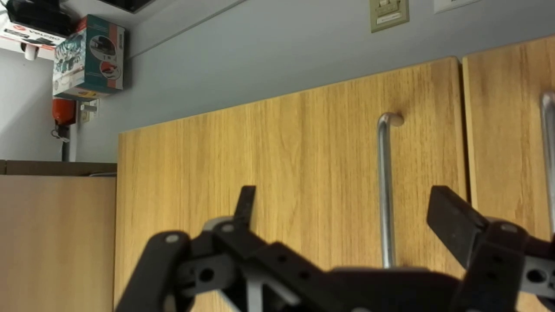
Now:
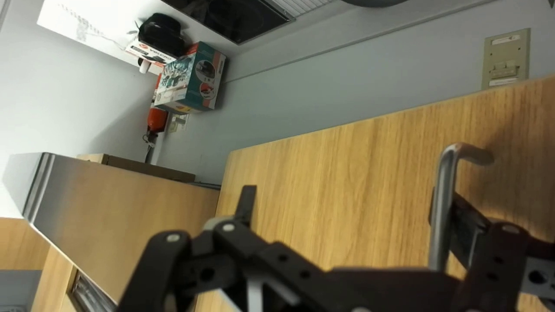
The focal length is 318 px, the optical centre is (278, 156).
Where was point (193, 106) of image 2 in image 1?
[97, 89]
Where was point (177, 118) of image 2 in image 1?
[85, 105]
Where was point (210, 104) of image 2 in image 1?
[117, 84]
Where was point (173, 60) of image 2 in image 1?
[63, 40]
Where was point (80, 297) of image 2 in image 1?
out of view
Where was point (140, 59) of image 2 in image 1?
[23, 43]
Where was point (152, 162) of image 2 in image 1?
[71, 158]
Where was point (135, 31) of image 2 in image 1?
[4, 11]
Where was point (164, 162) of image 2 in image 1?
[83, 157]
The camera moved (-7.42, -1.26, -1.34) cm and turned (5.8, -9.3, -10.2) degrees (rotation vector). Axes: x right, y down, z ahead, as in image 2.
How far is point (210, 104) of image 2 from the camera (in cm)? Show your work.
In image 1: (117, 84)
Lens distortion: small
With the camera's turn undone = (117, 84) rotated by (-5.8, 9.3, 10.2) degrees = (191, 100)
Shift in x = 191 − 210 = -19 px
Pixels from centre = 191 − 278 = -87 px
Depth = (focal length × move right − pixels from centre × move ahead) ÷ shift = (318 × (-7.42) − (-87) × (-1.34)) ÷ (-19) = (-2359.56 − 116.58) ÷ (-19) = -2476.14 ÷ (-19) = 130.3 cm
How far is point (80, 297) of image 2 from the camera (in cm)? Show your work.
In image 1: out of view, so can't triangulate
Depth by eye ≈ 94.0 cm
